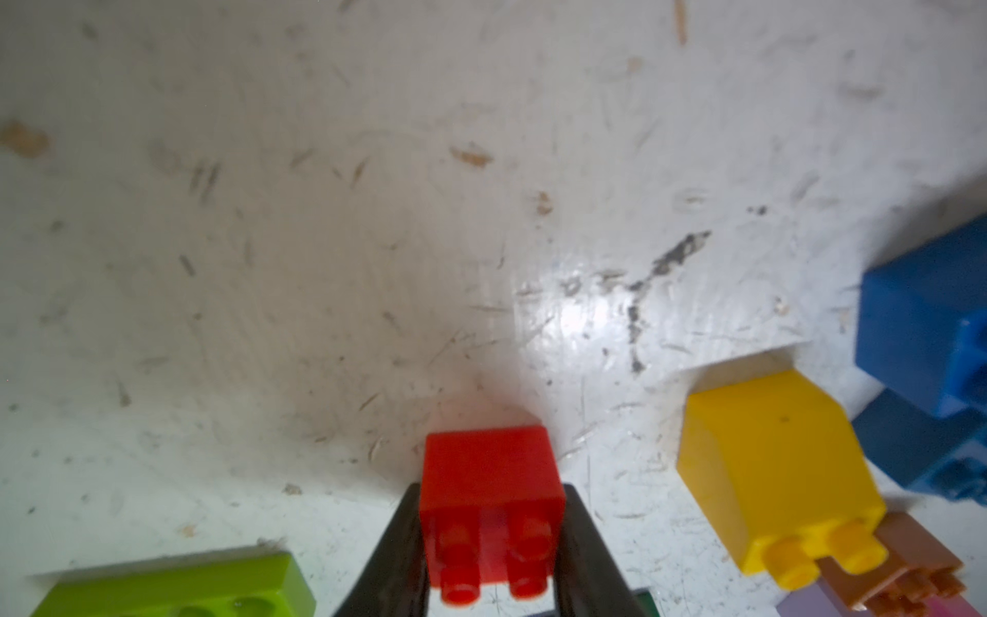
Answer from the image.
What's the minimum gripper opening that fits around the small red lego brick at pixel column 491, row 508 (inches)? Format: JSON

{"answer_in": 1.2}

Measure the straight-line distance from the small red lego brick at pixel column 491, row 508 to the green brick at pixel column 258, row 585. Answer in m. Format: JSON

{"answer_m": 0.077}

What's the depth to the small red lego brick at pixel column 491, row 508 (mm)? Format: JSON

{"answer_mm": 73}

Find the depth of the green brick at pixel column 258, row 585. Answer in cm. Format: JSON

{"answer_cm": 9.6}

